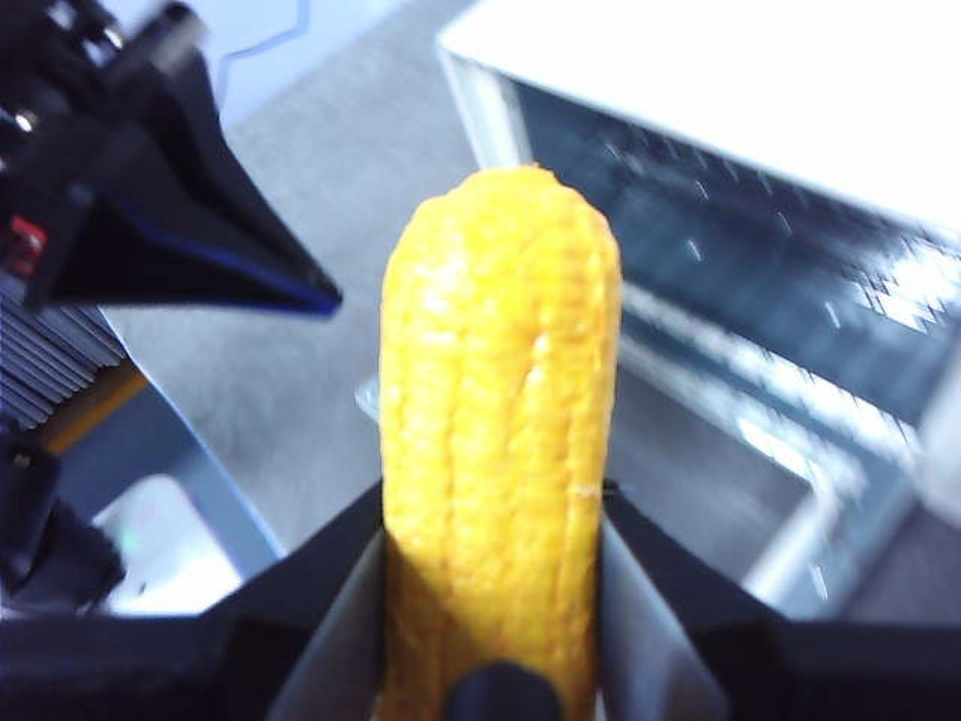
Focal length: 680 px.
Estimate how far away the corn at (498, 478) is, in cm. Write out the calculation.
Actual span ~ 7.6 cm
Endpoints: (496, 660), (502, 170)
Apparent span = sqrt((502 - 496)**2 + (660 - 170)**2) = 490 px
Distance from the camera = focal length * actual span / apparent span = 680 * 7.6 / 490 = 10.5 cm
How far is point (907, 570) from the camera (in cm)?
36.0
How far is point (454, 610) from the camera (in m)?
0.104
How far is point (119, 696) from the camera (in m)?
0.054
